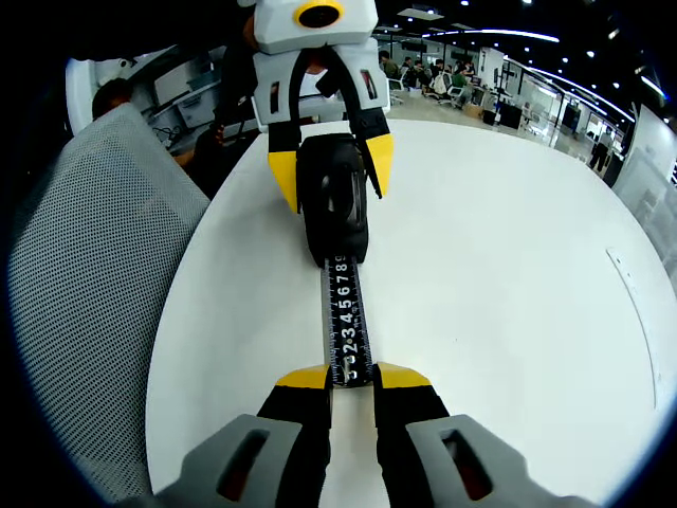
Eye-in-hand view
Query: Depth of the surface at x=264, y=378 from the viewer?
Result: 0.12 metres
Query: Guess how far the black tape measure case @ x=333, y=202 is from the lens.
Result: 0.14 metres
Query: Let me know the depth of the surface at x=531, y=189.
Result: 0.26 metres
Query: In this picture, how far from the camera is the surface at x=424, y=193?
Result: 0.24 metres
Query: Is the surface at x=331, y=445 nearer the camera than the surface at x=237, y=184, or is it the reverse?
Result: the surface at x=331, y=445
